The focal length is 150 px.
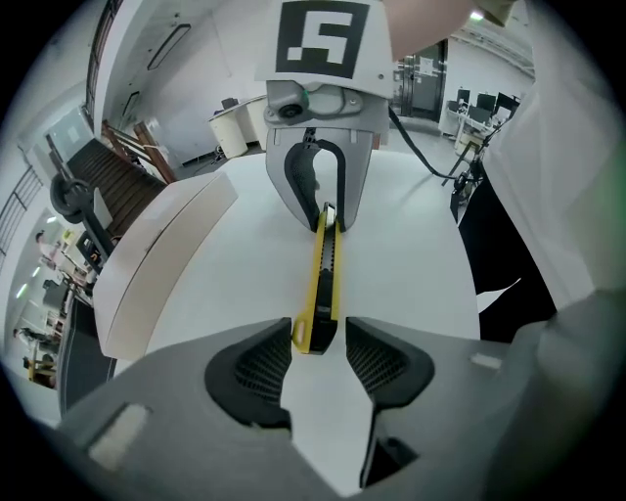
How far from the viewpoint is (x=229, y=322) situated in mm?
125

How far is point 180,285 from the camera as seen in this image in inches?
6.06

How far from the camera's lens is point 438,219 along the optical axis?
16.3 centimetres

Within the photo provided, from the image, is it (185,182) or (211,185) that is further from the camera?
(185,182)

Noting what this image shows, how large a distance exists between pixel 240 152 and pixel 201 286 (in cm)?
271.4

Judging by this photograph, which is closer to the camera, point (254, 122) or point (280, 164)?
point (280, 164)

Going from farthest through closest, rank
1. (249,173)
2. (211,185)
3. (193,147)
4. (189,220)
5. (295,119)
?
(193,147) → (249,173) → (211,185) → (189,220) → (295,119)

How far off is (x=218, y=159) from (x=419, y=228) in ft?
10.51

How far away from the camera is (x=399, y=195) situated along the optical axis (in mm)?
200

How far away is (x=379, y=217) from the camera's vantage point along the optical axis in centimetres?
17.9

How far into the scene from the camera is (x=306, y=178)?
0.537ft

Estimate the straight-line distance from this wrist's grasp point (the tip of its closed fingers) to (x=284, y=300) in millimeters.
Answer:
45

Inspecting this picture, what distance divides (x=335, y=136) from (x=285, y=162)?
0.05 meters

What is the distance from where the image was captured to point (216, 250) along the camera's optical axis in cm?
18.1

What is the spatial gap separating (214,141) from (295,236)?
12.213 feet

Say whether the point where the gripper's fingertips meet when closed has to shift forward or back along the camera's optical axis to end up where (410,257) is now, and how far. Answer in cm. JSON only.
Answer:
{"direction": "forward", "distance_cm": 3.0}

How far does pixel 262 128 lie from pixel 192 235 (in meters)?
2.20

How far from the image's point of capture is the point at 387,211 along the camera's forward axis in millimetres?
183

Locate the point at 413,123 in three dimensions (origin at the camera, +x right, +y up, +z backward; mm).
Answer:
(2413, 3031, -2617)

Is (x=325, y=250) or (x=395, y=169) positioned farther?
(x=395, y=169)

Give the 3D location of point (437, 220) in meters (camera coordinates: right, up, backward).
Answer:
(0.162, 0.034, -0.162)

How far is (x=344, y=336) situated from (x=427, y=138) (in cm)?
401.0

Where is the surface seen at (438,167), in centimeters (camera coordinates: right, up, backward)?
(167.0, 106.4, -151.9)

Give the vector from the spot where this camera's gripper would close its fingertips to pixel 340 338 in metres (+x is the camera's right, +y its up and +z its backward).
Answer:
(0.013, -0.022, 0.001)

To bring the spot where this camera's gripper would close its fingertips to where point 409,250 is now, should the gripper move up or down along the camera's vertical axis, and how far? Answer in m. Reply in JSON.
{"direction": "up", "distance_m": 0.048}

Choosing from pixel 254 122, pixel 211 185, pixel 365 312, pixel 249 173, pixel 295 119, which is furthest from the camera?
pixel 254 122

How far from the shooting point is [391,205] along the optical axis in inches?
7.41
